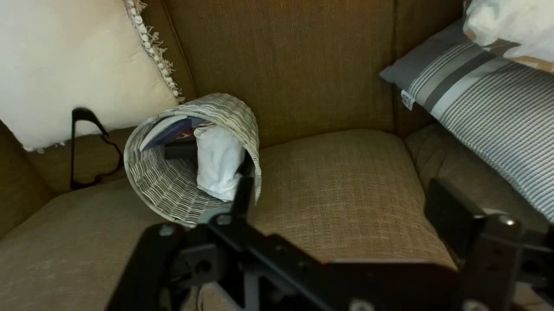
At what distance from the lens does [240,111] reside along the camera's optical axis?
697mm

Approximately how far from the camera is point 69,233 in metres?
0.802

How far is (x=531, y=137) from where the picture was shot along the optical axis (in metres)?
0.578

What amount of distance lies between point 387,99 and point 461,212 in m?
0.766

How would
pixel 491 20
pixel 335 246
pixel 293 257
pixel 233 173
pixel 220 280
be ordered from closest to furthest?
pixel 293 257, pixel 220 280, pixel 491 20, pixel 335 246, pixel 233 173

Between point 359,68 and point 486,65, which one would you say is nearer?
point 486,65

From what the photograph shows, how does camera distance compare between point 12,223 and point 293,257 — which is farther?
point 12,223

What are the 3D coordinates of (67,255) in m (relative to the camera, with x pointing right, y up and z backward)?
(-0.503, -0.235, -0.756)

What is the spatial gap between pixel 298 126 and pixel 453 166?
0.397 meters

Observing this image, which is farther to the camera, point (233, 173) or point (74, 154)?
point (74, 154)

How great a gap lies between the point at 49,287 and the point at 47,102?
415 mm

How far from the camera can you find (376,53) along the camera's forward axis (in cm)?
78.9

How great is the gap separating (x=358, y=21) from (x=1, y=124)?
995 mm

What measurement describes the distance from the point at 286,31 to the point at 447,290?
76.9 centimetres

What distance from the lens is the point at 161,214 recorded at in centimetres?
69.1

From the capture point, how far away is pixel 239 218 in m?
0.119

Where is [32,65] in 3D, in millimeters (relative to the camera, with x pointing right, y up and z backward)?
(-509, 189, -655)

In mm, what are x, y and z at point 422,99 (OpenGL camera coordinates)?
(336, 134, -746)

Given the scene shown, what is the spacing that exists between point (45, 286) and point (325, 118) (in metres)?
0.781

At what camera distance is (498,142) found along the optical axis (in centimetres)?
62.4

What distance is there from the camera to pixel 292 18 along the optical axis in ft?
2.487

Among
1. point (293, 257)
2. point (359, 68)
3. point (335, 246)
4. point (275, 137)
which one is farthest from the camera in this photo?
point (275, 137)

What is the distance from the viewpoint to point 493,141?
0.632 metres
